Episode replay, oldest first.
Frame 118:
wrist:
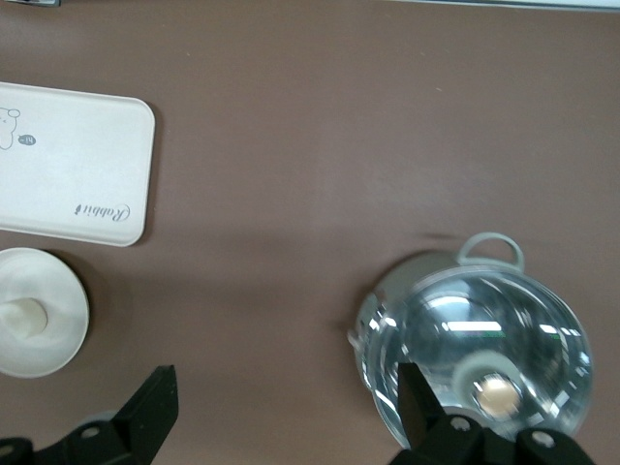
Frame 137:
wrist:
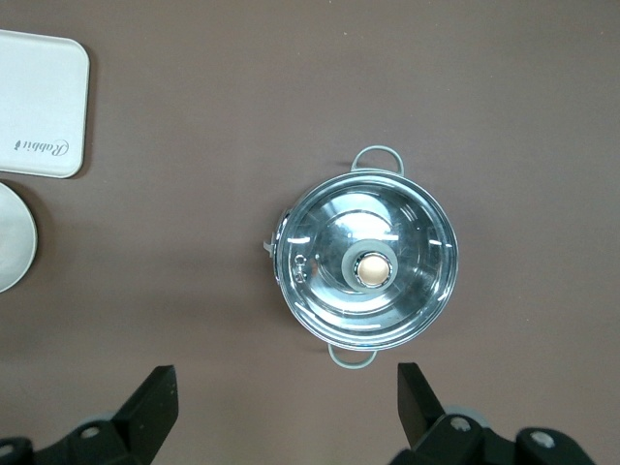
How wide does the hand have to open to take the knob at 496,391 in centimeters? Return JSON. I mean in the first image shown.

{"result_cm": 3.9}

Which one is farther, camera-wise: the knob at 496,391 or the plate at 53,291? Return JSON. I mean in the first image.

{"result": "plate"}

